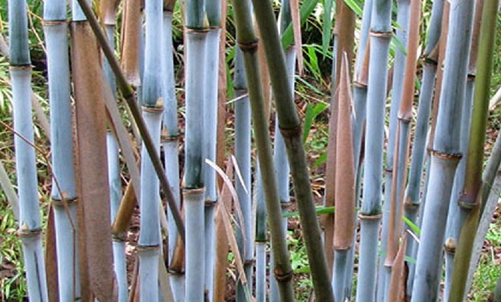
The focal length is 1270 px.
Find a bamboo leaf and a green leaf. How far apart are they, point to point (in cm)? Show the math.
Bamboo leaf: pixel (311, 117), depth ~ 196.1 cm
Green leaf: pixel (317, 210), depth ~ 179.2 cm
Offset across the image ~ 13.6 cm
Depth offset = 196.1 - 179.2 = 16.9 cm
Total distance = sqrt(offset across the image**2 + depth offset**2) = sqrt(13.6**2 + 16.9**2) = 21.7 cm
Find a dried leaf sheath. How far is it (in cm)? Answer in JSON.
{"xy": [344, 167], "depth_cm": 165.9}
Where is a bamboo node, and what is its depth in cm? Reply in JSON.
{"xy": [446, 155], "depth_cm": 145.1}
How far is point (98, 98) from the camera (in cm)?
155.3
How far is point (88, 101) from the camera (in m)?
1.55
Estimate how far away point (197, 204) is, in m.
1.74
